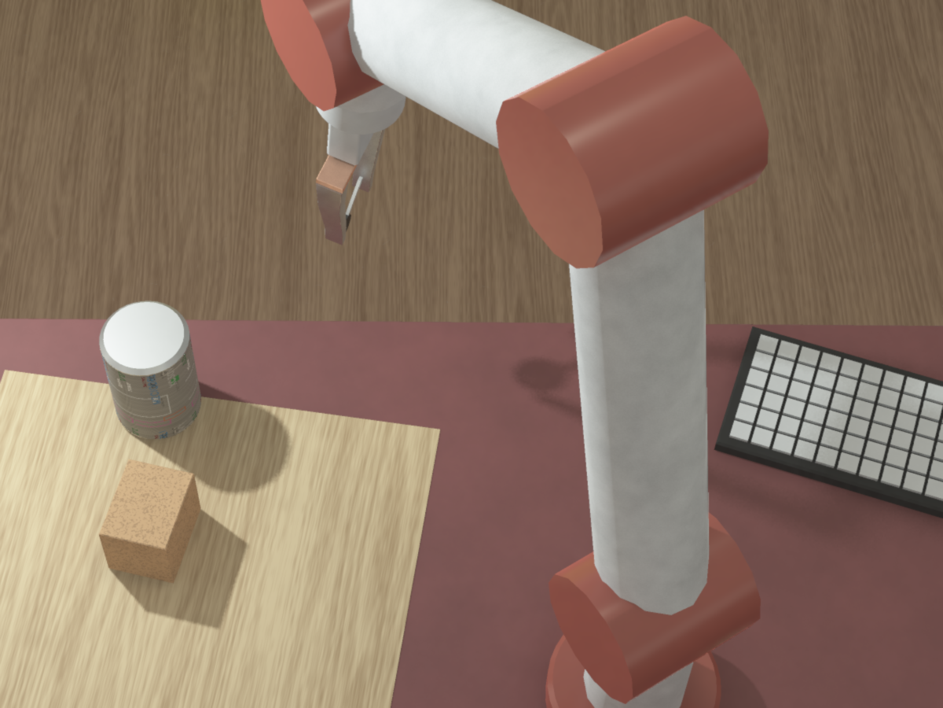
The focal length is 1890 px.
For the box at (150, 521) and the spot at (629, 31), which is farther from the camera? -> the spot at (629, 31)
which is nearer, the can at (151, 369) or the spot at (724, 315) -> the can at (151, 369)
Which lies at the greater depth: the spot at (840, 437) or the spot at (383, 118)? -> the spot at (840, 437)
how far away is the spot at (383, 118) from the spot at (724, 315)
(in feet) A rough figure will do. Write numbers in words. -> four feet
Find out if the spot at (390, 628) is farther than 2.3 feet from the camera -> yes
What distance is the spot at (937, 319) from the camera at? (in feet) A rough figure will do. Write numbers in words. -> nine feet
